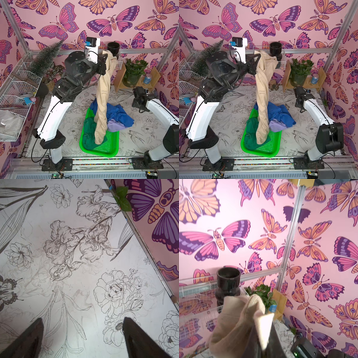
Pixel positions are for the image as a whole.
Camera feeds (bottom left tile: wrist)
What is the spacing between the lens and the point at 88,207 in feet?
0.90

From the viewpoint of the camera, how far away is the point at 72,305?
0.24 metres

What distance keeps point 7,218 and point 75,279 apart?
0.21 metres

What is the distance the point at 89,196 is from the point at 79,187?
0.04 meters

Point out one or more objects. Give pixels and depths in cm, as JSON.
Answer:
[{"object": "bare floral table", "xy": [36, 265], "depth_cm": 23.0}]

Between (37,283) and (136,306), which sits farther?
(136,306)

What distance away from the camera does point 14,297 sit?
0.21m

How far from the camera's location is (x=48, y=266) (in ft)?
0.77

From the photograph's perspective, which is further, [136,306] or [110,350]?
[136,306]

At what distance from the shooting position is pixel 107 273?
26.7 centimetres

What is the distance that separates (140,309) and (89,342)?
154mm

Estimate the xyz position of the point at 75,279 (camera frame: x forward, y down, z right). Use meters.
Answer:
(0.247, 0.025, -0.036)

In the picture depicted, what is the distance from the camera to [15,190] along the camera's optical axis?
9.22 inches

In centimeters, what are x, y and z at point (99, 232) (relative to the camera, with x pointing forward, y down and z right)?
(27.3, -9.2, 2.5)

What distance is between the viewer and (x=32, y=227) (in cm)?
23.5

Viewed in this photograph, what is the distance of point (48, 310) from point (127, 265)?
22.9 cm

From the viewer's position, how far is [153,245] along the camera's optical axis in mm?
332
